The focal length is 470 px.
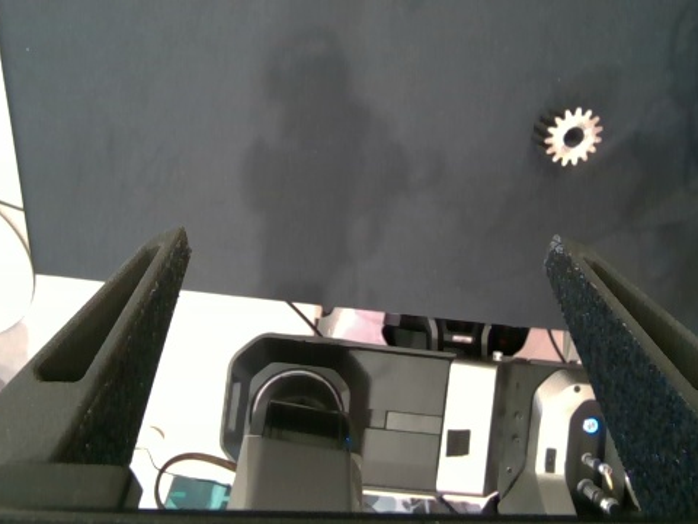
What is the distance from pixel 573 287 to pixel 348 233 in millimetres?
295

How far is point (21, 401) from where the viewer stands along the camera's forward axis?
0.228 ft

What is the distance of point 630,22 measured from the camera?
0.35 metres

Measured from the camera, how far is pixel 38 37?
32.8 centimetres

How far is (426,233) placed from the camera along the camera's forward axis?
0.41 m

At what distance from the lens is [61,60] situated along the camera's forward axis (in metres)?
0.34

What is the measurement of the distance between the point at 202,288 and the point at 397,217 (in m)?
0.18

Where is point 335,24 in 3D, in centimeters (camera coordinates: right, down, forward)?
(-1.0, -17.1, 33.7)

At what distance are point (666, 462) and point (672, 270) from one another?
0.42 meters

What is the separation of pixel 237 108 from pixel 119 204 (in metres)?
0.13

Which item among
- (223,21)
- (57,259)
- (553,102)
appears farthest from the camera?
(57,259)

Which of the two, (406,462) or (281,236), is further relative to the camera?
(406,462)

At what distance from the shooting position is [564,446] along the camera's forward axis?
53.1 centimetres

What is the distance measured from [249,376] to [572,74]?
39.1cm

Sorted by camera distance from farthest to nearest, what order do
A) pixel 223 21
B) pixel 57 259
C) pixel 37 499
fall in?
1. pixel 57 259
2. pixel 223 21
3. pixel 37 499

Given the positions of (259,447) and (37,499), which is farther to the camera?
(259,447)

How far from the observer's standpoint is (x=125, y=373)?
83mm

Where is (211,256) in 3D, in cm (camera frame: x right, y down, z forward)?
(-12.0, -0.4, 40.5)

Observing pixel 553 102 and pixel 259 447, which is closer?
pixel 259 447

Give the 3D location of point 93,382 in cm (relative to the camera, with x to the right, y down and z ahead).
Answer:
(-4.1, 1.9, 7.4)

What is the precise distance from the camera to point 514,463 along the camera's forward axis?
1.767ft

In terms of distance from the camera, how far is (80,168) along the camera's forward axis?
14.49 inches

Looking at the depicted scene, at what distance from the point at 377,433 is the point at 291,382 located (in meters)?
0.11
